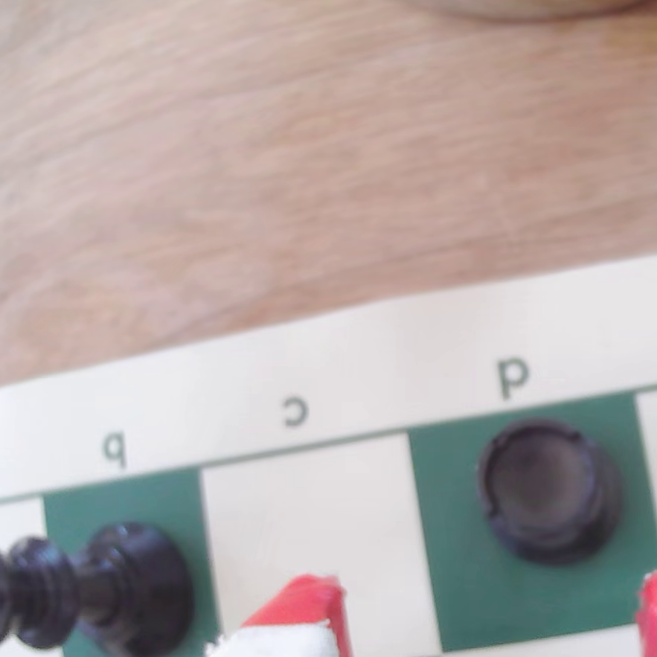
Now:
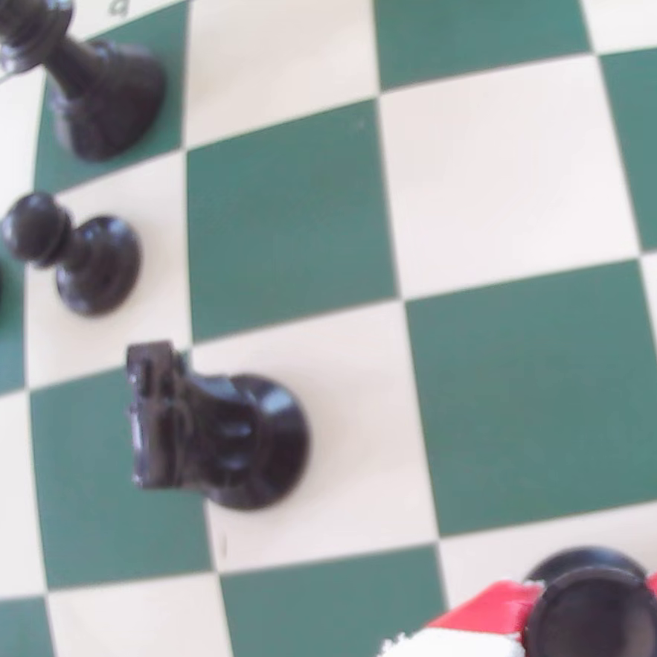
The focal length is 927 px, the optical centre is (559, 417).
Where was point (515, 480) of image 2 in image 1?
out of view
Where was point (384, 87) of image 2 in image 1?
[445, 644]
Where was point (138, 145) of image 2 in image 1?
[176, 655]
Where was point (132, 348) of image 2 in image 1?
out of view
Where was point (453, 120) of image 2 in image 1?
out of view
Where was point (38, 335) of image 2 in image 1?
out of view
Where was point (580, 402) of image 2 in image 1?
out of view
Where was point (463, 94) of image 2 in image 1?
out of view
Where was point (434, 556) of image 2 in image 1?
out of view
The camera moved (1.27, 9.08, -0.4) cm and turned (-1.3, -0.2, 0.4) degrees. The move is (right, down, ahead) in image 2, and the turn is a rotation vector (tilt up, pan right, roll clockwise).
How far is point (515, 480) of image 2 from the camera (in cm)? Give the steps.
Same point in image 1: out of view, so can't triangulate
Depth ≈ 13.8 cm
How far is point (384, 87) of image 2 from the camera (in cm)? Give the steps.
Same point in image 1: (445, 644)
Lens distortion: too large to triangulate
Depth ≈ 14.8 cm
